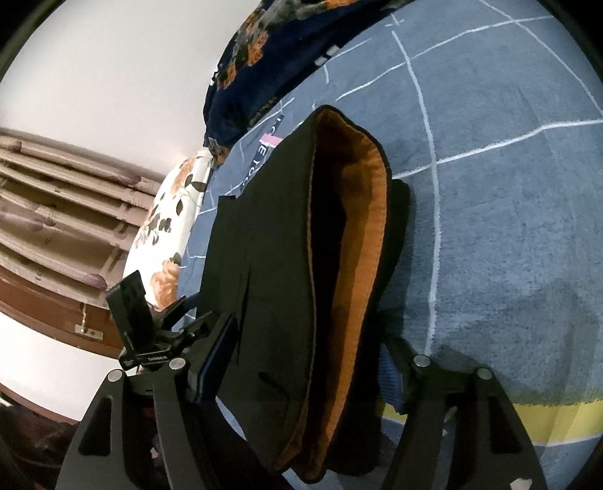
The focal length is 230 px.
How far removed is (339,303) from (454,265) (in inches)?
2.20

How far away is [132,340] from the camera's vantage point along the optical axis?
215 millimetres

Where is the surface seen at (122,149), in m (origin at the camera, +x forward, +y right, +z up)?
(0.765, -0.840, 0.504)

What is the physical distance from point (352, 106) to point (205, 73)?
561mm

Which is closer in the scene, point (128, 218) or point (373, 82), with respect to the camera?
point (373, 82)

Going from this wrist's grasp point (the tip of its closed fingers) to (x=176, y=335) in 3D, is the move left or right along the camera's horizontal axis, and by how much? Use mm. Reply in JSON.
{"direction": "left", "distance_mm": 139}

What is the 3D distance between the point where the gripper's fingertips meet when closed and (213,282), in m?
0.180

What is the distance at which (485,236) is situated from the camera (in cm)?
7.7

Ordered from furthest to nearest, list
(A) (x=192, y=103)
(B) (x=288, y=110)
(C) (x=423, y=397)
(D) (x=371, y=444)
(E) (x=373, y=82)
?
(A) (x=192, y=103) > (B) (x=288, y=110) > (E) (x=373, y=82) > (D) (x=371, y=444) > (C) (x=423, y=397)

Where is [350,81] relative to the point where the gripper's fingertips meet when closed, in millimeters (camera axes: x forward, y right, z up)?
(62, 52, 222)

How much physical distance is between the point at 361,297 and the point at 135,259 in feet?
3.004

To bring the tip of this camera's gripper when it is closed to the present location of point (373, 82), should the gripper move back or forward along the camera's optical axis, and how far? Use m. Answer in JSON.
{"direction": "forward", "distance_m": 0.033}

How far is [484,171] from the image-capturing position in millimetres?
80

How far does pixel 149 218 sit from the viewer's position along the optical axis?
2.600 feet

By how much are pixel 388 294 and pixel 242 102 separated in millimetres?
441

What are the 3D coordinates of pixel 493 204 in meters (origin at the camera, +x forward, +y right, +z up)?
(0.075, 0.086, 0.023)

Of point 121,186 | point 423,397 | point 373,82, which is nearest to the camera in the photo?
point 423,397

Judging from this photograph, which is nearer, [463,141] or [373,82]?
[463,141]

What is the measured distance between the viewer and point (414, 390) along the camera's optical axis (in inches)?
2.45

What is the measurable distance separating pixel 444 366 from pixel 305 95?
34.0 cm

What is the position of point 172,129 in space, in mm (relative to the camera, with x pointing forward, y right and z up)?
(689, -487, 479)

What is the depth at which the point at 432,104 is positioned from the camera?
10.9 cm

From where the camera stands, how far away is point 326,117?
3.77 inches

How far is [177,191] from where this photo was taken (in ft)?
2.326

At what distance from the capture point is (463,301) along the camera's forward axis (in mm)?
79

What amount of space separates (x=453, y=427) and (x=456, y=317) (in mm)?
50

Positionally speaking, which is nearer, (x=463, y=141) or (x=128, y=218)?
(x=463, y=141)
